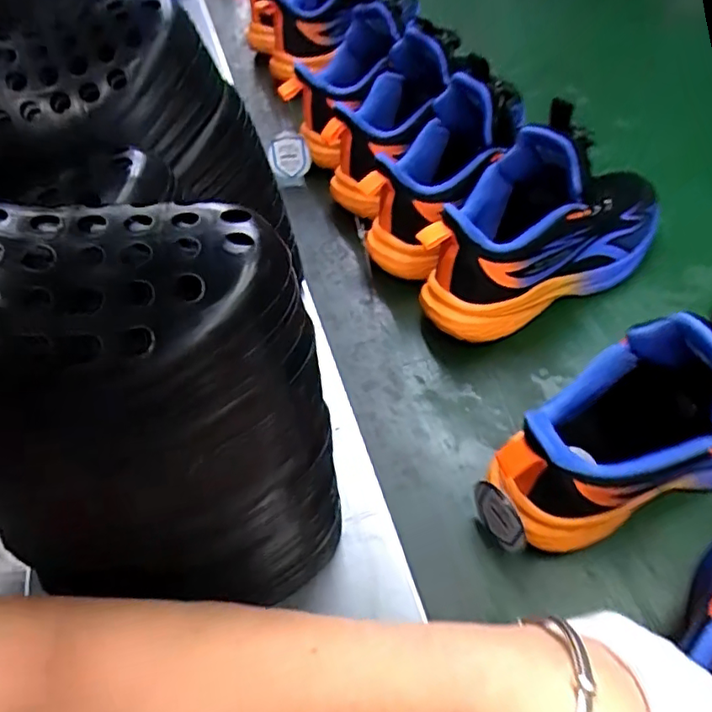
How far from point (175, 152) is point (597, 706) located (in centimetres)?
36.8

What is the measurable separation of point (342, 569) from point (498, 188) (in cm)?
31.4

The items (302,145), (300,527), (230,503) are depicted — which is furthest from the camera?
(302,145)

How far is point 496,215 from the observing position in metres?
0.503

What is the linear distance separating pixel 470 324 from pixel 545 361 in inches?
2.72

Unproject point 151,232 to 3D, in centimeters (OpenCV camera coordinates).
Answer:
(-7.5, -4.5, 22.2)

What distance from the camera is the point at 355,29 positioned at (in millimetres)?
664

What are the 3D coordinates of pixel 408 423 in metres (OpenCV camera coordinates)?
(0.040, 0.052, 0.457)

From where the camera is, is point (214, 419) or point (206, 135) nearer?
point (214, 419)

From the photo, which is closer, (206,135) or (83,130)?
(83,130)

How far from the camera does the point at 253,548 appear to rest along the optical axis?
311mm

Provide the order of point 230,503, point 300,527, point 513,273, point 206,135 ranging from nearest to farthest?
point 230,503, point 300,527, point 206,135, point 513,273

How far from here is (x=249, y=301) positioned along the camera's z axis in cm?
21.6

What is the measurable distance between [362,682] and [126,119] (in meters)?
0.324

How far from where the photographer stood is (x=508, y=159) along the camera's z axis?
46.6 cm

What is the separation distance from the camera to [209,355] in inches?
8.37

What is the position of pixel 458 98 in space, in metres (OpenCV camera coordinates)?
(0.086, -0.217, 0.506)

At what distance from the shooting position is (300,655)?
22.0 cm

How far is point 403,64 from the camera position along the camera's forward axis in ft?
1.951

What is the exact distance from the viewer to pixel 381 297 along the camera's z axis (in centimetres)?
55.2

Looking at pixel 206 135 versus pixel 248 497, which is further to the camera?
pixel 206 135

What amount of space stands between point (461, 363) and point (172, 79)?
293 millimetres

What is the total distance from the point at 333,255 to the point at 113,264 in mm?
396
